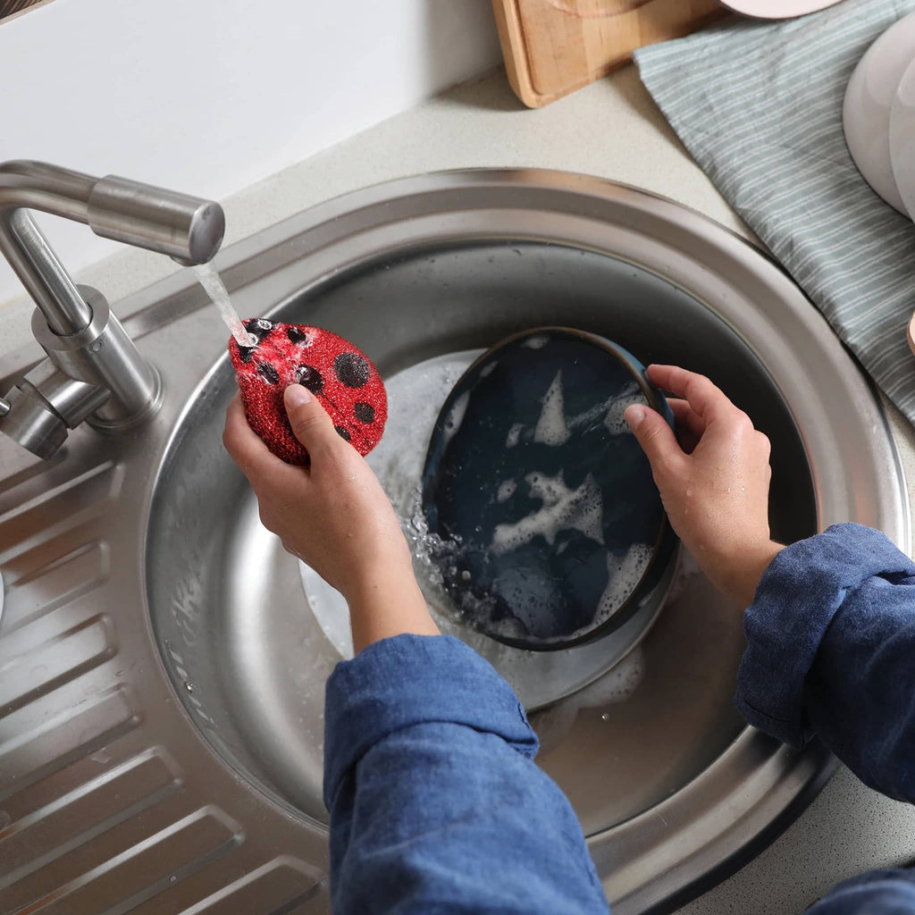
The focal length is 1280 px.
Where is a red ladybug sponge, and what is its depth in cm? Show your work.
Pixel: (316, 374)
Endpoints: (229, 348), (384, 420)
Span in pixels = √((384 - 229)² + (420 - 348)²) = 171 px
Actual span ≈ 9.9 cm
Distance = focal length · actual span / span in pixels = 1280 · 9.9 / 171 = 74.1 cm
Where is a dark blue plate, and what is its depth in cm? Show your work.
Pixel: (545, 492)
Endpoints: (545, 328), (545, 649)
Span in pixels = 649 - 328 = 321 px
Actual span ≈ 21.2 cm
Distance = focal length · actual span / span in pixels = 1280 · 21.2 / 321 = 84.5 cm
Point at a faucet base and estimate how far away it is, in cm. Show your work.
Pixel: (104, 365)
Endpoints: (39, 311), (146, 419)
Span in pixels = √((146 - 39)² + (419 - 311)²) = 152 px
Actual span ≈ 9.1 cm
Distance = focal length · actual span / span in pixels = 1280 · 9.1 / 152 = 76.6 cm
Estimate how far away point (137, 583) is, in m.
0.773
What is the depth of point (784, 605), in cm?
65.8
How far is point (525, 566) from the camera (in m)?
0.841
